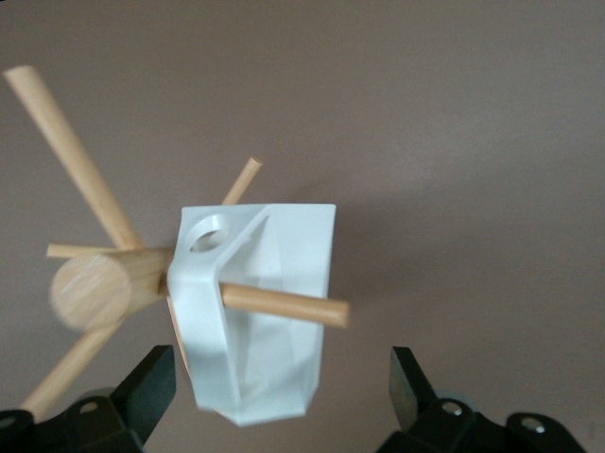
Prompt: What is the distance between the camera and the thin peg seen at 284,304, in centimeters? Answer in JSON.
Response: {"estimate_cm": 13.4}

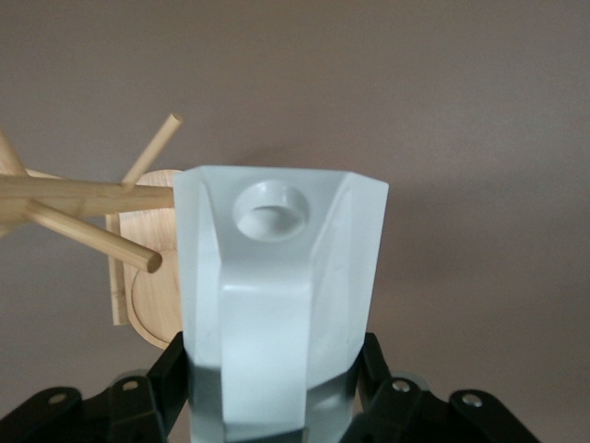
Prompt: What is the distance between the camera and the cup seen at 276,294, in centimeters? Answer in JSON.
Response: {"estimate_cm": 9.5}

